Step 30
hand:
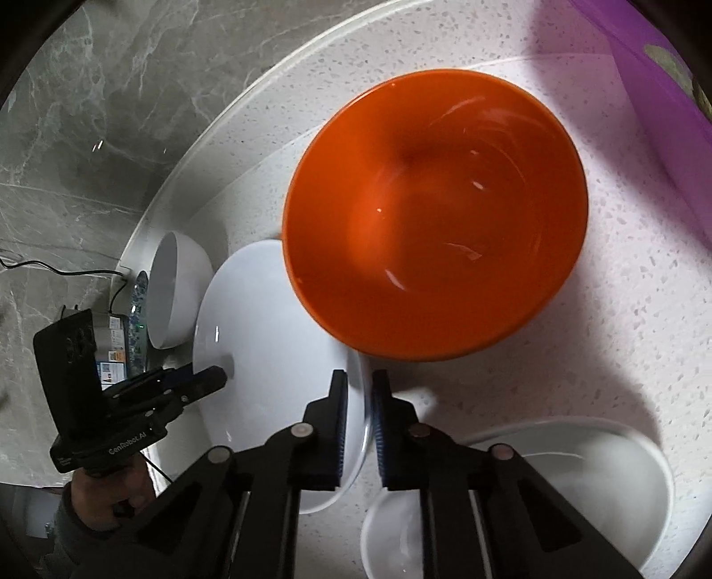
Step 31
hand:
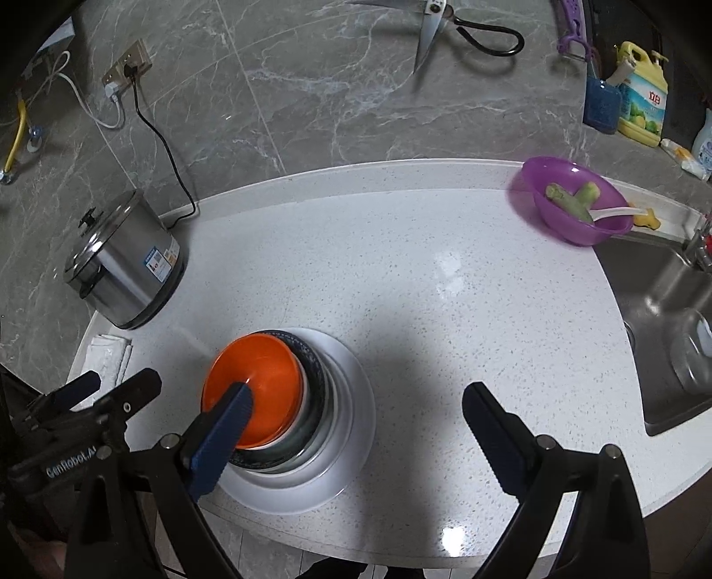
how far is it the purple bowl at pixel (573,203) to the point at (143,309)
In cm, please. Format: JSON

{"result_cm": 70.6}

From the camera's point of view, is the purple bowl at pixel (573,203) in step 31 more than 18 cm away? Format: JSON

{"result": true}

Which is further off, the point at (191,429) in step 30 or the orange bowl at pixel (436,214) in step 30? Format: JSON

{"result": "point at (191,429) in step 30"}

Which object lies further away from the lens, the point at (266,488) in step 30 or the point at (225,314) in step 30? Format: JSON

{"result": "point at (225,314) in step 30"}

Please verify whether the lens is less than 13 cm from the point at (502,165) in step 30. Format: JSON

{"result": true}

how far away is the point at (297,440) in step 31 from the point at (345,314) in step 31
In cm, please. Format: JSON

{"result_cm": 16.4}

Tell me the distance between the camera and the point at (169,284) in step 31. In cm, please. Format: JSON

{"result_cm": 41.4}

